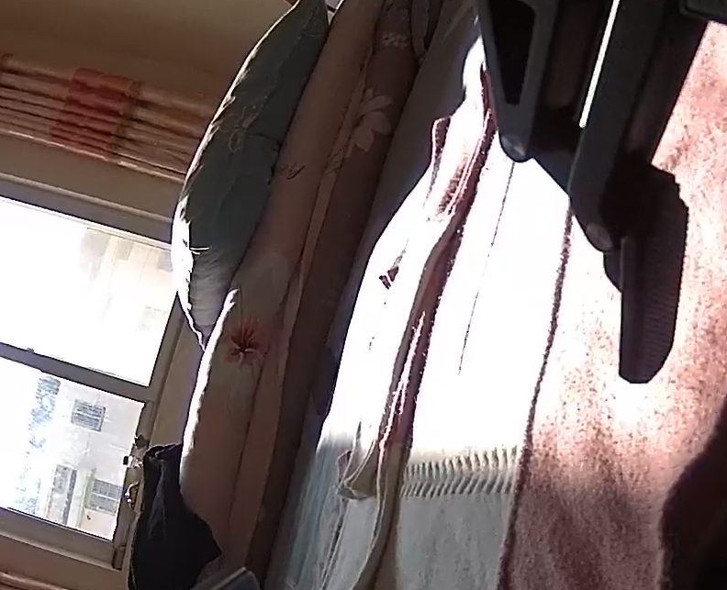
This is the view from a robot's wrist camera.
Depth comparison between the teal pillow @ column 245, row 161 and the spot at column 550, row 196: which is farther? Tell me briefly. The teal pillow @ column 245, row 161, by depth.
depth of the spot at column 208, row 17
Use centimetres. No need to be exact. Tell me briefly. About 246 centimetres from the camera.
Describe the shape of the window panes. The window panes are rectangular.
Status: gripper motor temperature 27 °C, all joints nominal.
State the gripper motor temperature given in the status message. The gripper motor temperature is 27 °C.
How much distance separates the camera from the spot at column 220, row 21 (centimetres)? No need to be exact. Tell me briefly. Close to 247 centimetres.
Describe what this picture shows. A tilted view of a sunlit room shows a black gripper over pale and pinkish fabric, with a pillow, floral-patterned cushioning and a bright window to the left.
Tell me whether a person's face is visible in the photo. No, there isn't one.
